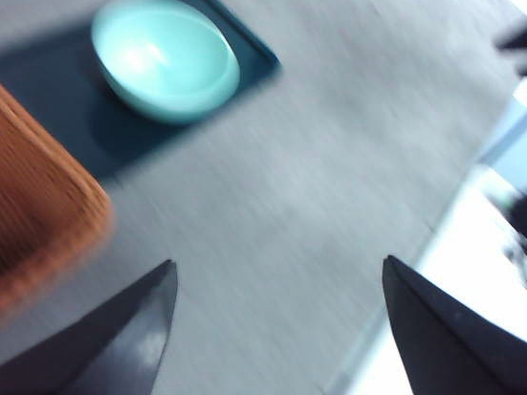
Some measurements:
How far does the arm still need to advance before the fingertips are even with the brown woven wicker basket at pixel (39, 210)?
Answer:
18.4 centimetres
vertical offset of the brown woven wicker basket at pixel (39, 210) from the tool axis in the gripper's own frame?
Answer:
down: 7.2 centimetres
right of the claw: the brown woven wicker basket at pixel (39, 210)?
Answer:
no
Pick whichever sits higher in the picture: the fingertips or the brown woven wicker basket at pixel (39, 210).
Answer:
the brown woven wicker basket at pixel (39, 210)
